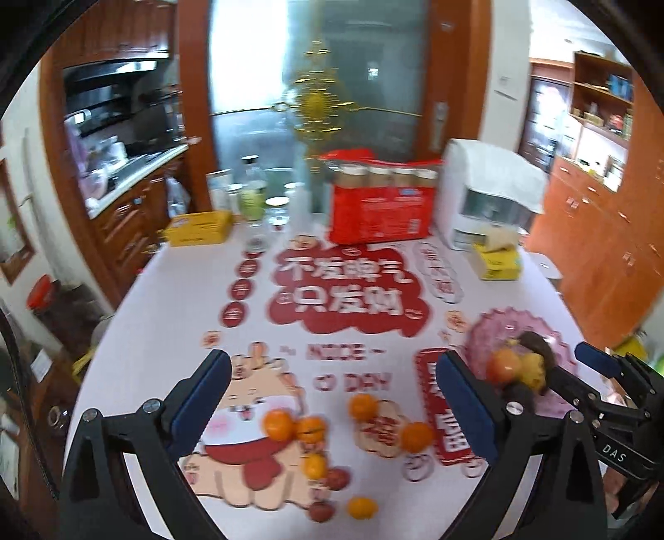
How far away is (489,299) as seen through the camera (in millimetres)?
511

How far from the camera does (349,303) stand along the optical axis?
495 mm

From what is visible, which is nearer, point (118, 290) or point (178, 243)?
point (178, 243)

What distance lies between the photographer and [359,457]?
0.284 m

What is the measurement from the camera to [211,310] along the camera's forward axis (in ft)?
1.515

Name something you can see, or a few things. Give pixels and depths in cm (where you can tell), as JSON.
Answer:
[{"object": "pink scalloped plate", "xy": [502, 328], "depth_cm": 39.7}, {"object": "dark banana", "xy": [538, 345], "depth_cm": 34.9}, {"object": "yellow tissue box", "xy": [496, 260], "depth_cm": 53.9}, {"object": "apple", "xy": [504, 366], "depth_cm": 31.8}, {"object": "flat yellow box", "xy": [199, 227], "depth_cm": 60.7}, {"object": "white covered dispenser", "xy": [486, 195]}]

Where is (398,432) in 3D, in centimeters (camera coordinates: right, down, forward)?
(9.7, 21.6, 31.1)

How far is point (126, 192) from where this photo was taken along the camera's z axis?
1085mm

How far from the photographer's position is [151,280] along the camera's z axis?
0.517m

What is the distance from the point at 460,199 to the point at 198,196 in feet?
2.469

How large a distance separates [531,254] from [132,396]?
1923mm

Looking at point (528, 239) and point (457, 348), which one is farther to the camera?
point (528, 239)

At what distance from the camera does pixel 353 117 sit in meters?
0.598

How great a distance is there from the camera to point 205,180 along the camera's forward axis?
671mm

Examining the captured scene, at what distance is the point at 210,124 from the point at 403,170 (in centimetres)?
55.1

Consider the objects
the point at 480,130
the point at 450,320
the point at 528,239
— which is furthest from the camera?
the point at 528,239

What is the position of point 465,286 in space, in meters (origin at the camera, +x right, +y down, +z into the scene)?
(0.319, 0.011, 0.543)

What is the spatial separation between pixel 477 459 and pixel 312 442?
0.250 meters
